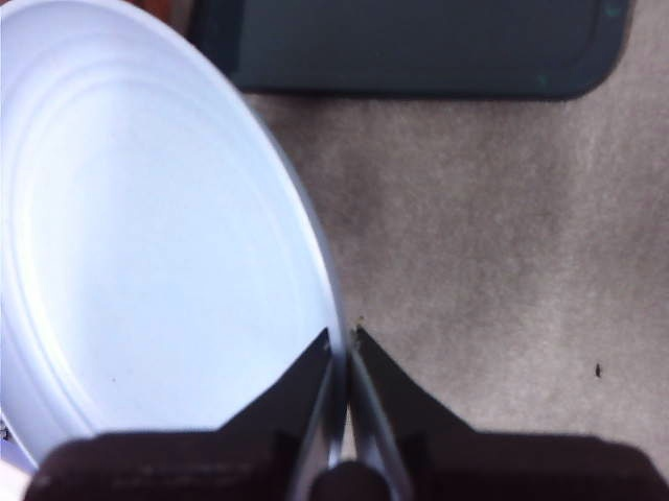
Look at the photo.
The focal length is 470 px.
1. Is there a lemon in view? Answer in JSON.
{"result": false}
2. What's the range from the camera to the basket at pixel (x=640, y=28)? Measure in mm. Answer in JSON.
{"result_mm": null}
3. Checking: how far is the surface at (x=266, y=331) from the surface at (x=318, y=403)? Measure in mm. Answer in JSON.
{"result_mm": 69}
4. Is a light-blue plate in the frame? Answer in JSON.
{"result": true}
